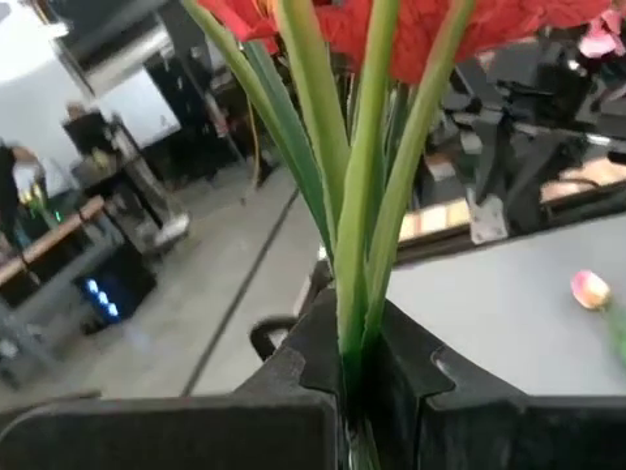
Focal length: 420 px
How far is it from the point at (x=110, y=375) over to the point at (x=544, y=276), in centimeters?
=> I'd say 282.4 cm.
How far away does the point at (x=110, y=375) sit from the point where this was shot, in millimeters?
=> 2702 mm, roughly.
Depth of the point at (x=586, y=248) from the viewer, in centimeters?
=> 54.8 cm, roughly.
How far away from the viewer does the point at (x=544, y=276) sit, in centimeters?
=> The camera is 54.4 cm from the point at (x=544, y=276).
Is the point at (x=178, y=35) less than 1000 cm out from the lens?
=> yes
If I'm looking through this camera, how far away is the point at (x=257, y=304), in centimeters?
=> Around 260.7 cm.
